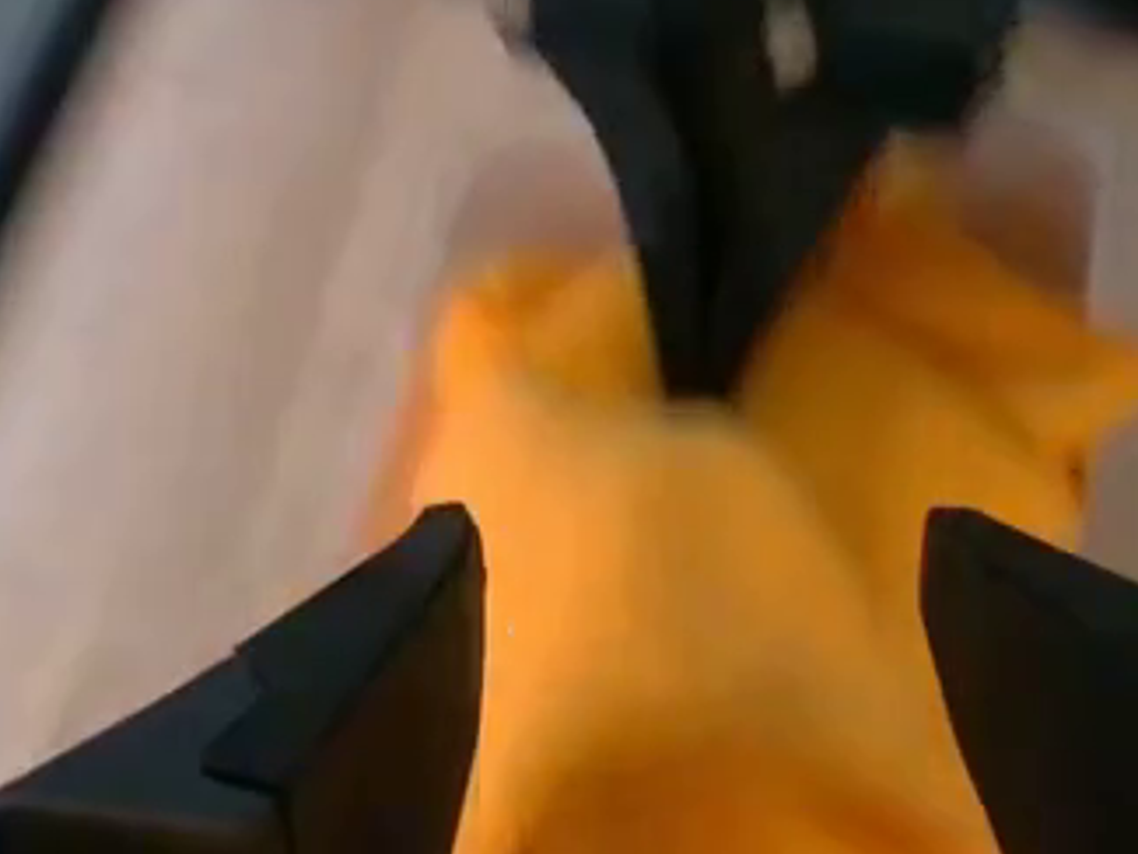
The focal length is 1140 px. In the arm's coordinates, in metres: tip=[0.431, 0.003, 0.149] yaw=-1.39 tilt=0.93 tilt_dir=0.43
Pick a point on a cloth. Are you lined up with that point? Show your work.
Cloth: pixel (726, 845)
Going straight down, the gripper lands at: (808, 730)
Offset right in the picture ≈ -0.015 m
Offset up in the picture ≈ -0.013 m
Picture right, in the arm's axes = (cos(yaw), sin(yaw)) = (cos(-1.39), sin(-1.39)) = (0.180, -0.984)
Picture up, in the arm's axes = (-sin(yaw), cos(yaw)) = (0.984, 0.180)
Move = offset right · picture right + offset up · picture up = -0.015 · (0.180, -0.984) + (-0.013) · (0.984, 0.180) = (-0.015, 0.012) m
New position = tip + move = (0.431, 0.003) + (-0.015, 0.012) = (0.416, 0.015) m
Distance to move = √((-0.015)² + 0.012²) = 0.019 m
Lined up (within 0.02 m)? 0.019 < 0.02, so yes
